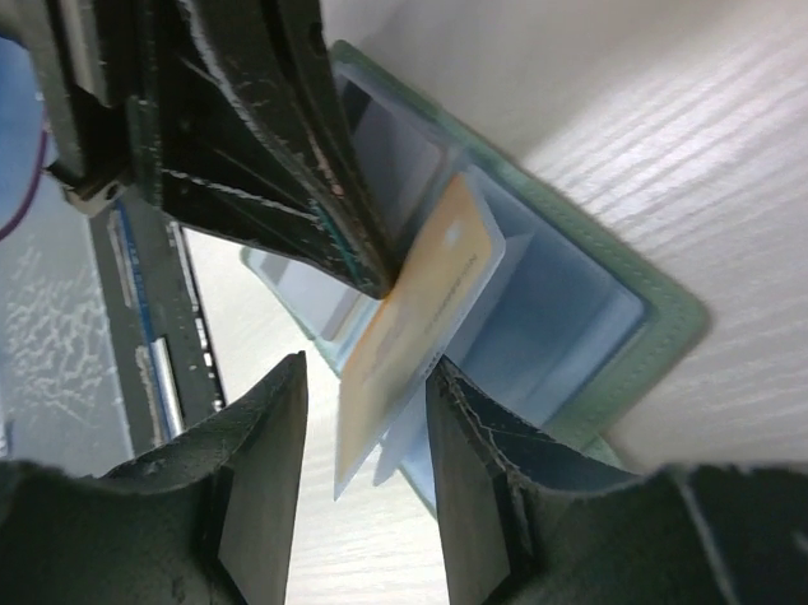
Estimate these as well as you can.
**depth of the gold credit card
In centimetres, please. Roughly is fine.**
14 cm

**On which side, left or right, of the fingers is the gold credit card?**
right

